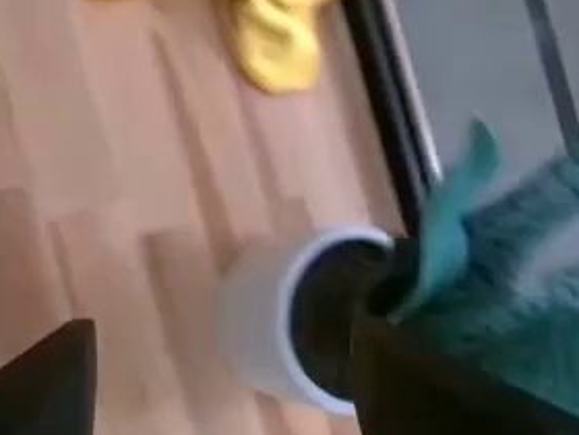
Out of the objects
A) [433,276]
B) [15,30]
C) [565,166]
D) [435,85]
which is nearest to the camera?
[433,276]

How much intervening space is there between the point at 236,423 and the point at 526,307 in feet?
0.60

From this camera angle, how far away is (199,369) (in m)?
0.39

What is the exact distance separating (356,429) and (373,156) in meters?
0.18

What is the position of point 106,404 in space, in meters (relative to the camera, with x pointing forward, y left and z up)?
(0.356, 0.101, -0.104)

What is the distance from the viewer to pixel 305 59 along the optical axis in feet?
1.43

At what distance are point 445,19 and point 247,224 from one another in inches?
58.91

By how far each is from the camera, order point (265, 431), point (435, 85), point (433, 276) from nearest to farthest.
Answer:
point (433, 276), point (265, 431), point (435, 85)

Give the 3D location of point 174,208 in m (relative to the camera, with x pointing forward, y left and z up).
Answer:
(0.392, 0.069, 0.005)

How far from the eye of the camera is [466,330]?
30.7 centimetres

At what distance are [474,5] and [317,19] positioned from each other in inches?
58.72

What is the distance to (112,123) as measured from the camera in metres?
0.38

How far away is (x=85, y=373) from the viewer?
0.09 m

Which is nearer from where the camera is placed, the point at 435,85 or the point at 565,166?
the point at 565,166

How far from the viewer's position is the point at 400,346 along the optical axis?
0.314 feet

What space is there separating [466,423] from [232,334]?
31.1 centimetres

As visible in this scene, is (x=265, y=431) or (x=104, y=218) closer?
(x=104, y=218)

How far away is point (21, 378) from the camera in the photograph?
0.08m

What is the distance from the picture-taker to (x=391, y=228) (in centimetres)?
47.6

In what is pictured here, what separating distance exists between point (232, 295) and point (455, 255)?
0.14m

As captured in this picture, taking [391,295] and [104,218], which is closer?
[391,295]

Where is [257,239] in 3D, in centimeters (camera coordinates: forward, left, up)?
(42.0, 2.1, -1.4)

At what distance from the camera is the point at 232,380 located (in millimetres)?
399
